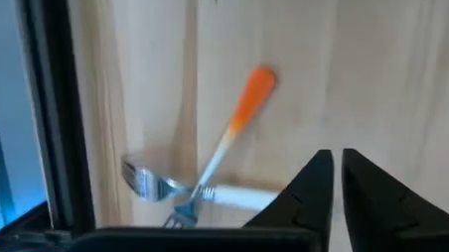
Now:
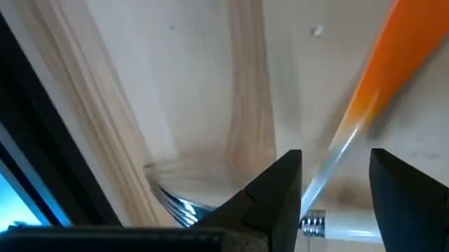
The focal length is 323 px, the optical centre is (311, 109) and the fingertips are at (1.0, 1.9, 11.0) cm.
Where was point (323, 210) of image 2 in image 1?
[215, 185]
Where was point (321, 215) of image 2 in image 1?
[213, 188]
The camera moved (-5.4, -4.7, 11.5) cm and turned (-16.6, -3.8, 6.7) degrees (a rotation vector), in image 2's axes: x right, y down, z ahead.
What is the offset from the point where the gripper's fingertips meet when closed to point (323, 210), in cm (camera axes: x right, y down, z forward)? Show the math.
Match in image 1: (215, 185)
Lens distortion: small
With the camera's turn undone = (215, 185) rotated by (16.6, 3.8, -6.7) degrees = (244, 99)
Shift in y = 99 − 210 = -111 px
Pixels from centre = 99 − 109 = -10 px
Depth = (focal length × move down − pixels from centre × move ahead) ÷ shift = (323 × (-4.7) − (-10) × 11.5) ÷ (-111) = (-1518.1 − (-115)) ÷ (-111) = -1403.1 ÷ (-111) = 12.6 cm
Right of the camera = (x − centre x) × depth ÷ focal length = (323 − 311) × 12.6 ÷ 323 = 0.5 cm
Down from the camera = (y − centre y) × depth ÷ focal length = (210 − 109) × 12.6 ÷ 323 = 3.9 cm
From the fingertips = (right, down, depth) − fingertips = (0.5, 3.9, 12.6) − (1.0, 1.9, 11.0) = (-0.5, 2.0, 1.6) cm
Would closing now pinch that exact spot? no
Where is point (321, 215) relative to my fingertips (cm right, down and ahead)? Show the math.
Match in image 1: (213, 188)
Lens distortion: small
With the camera's turn undone = (213, 188) rotated by (16.6, 3.8, -6.7) degrees = (243, 102)
Shift in y = 102 − 215 = -113 px
Pixels from centre = 102 − 109 = -7 px
Depth = (focal length × move down − pixels from centre × move ahead) ÷ shift = (323 × (-4.7) − (-7) × 11.5) ÷ (-113) = (-1518.1 − (-80.5)) ÷ (-113) = -1437.6 ÷ (-113) = 12.7 cm
Right of the camera = (x − centre x) × depth ÷ focal length = (321 − 311) × 12.7 ÷ 323 = 0.4 cm
Down from the camera = (y − centre y) × depth ÷ focal length = (215 − 109) × 12.7 ÷ 323 = 4.2 cm
From the fingertips = (right, down, depth) − fingertips = (0.4, 4.2, 12.7) − (1.0, 1.9, 11.0) = (-0.6, 2.3, 1.7) cm
Would closing now pinch that exact spot? no
